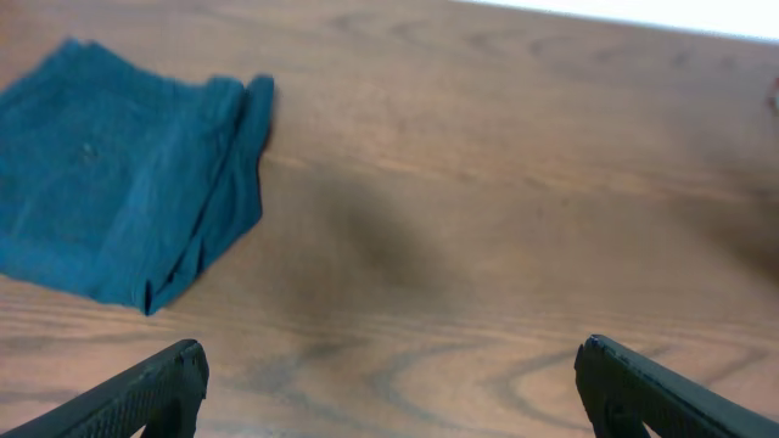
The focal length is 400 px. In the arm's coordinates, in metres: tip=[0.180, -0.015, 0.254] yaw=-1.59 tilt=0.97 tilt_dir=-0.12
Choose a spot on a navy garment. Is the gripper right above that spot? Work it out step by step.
Navy garment: pixel (130, 145)
Where the gripper would land: (341, 415)
Gap right in the image ≈ -0.228 m
Gap up in the image ≈ 0.237 m
Image right, in the arm's axes = (cos(yaw), sin(yaw)) = (cos(-1.59), sin(-1.59)) = (-0.019, -1.000)
Image up, in the arm's axes = (-sin(yaw), cos(yaw)) = (1.000, -0.019)
Move = gap right · image right + gap up · image up = -0.228 · (-0.019, -1.000) + 0.237 · (1.000, -0.019) = (0.241, 0.223) m
Target = tip + move = (0.180, -0.015) + (0.241, 0.223) = (0.421, 0.208) m
Distance to move = √(0.241² + 0.223²) = 0.328 m
Lined up (within 0.02 m)? 0.328 ≥ 0.02, so no
